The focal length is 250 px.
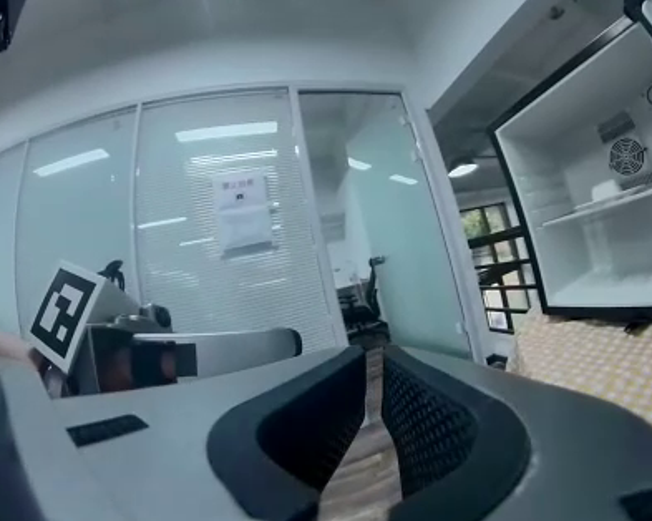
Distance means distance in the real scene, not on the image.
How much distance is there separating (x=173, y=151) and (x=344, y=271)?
69.07 inches

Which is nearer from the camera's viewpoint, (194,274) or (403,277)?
(194,274)

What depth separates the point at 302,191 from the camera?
1.593 m

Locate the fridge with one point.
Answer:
(621, 216)

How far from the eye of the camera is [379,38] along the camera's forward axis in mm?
1750

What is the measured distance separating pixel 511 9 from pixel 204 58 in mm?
2164

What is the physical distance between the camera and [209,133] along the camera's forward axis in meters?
1.514

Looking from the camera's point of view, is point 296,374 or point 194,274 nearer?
point 296,374

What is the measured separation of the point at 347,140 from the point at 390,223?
0.907 meters

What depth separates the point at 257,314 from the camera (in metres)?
1.480

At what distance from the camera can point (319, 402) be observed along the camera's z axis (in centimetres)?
9.3

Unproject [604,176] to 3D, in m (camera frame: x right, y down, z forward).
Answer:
(0.632, -0.173, 0.342)

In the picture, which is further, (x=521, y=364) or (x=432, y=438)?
(x=521, y=364)

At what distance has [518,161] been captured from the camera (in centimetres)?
43.4

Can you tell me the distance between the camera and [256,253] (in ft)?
4.952

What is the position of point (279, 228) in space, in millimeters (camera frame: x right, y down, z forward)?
(-287, -194, 1545)

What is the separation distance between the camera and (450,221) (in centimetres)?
169.6

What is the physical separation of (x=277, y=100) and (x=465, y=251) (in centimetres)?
178.6
